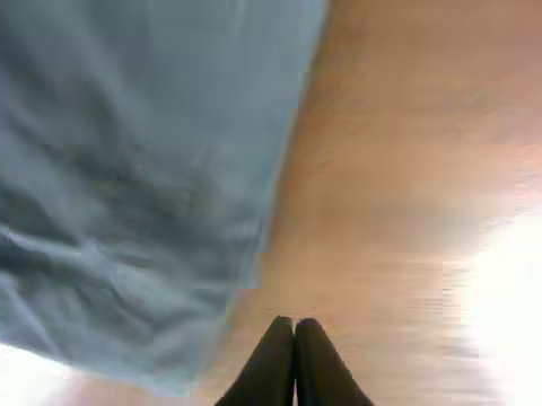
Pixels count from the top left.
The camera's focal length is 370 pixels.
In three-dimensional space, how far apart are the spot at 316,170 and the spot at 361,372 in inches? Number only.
3.7
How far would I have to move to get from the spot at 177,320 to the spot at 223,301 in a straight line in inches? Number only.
0.9
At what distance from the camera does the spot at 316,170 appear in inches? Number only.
5.7
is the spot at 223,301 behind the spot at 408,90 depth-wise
yes
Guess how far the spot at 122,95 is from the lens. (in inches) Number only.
6.1
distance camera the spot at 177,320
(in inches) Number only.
6.8
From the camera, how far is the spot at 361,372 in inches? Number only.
6.4
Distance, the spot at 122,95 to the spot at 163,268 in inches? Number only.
3.0
